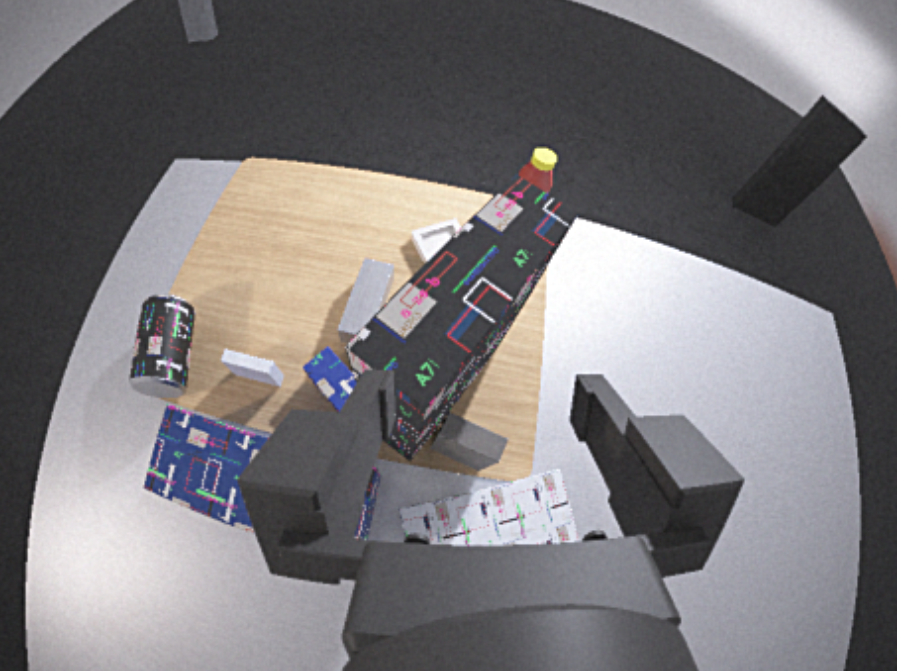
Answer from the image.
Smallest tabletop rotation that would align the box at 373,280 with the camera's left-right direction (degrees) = 78
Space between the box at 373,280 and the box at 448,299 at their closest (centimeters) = 6.4
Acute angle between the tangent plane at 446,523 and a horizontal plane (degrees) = 0
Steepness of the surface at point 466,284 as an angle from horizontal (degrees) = 0
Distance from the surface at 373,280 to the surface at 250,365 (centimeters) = 17.5
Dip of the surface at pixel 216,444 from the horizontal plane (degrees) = 0
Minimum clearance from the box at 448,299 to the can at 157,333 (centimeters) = 22.6
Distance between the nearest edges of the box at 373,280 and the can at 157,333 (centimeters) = 18.8
